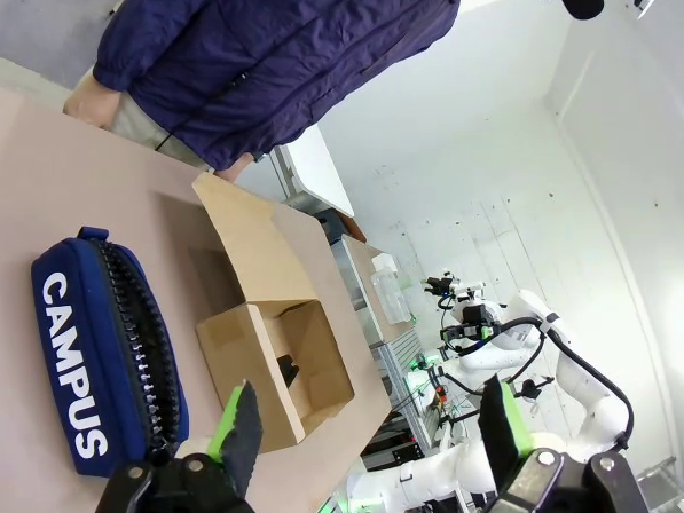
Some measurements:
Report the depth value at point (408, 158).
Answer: about 352.3 cm
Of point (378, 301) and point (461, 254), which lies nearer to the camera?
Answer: point (378, 301)
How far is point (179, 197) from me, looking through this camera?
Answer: about 59.7 cm
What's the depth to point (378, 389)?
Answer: about 108.5 cm
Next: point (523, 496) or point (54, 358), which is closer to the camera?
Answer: point (523, 496)
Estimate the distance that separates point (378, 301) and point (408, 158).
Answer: about 178.6 cm
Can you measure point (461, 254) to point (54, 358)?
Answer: about 336.5 cm
